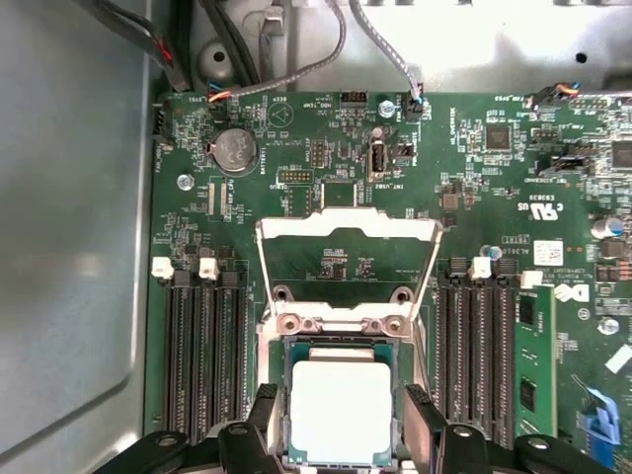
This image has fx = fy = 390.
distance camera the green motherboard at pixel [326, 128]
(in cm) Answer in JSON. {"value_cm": 18.5}
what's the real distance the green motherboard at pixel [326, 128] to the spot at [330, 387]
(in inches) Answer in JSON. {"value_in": 4.6}
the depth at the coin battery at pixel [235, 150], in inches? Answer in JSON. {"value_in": 7.0}
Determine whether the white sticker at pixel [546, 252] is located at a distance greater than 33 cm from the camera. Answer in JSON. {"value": false}
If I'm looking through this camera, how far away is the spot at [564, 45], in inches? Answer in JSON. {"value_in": 7.8}
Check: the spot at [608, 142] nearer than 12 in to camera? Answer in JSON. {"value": true}
